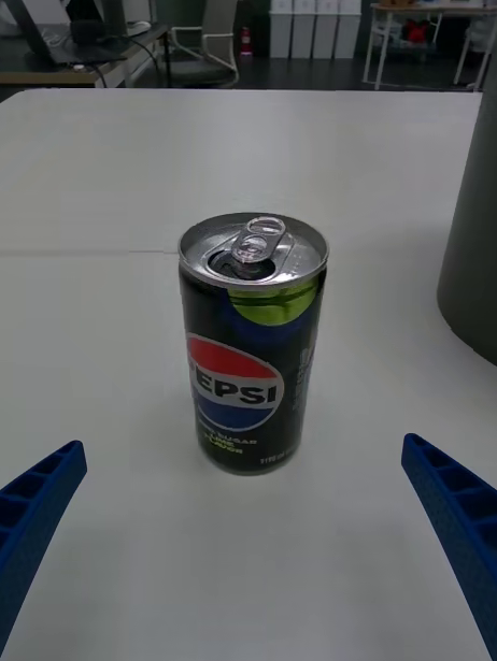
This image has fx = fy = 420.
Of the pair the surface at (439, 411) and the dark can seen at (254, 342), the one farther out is the surface at (439, 411).
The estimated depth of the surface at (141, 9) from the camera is 286.2 cm.
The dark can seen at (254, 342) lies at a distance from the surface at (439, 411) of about 13.8 cm.
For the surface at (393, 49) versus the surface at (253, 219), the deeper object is the surface at (393, 49).
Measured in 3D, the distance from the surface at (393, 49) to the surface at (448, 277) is 472.0 cm.
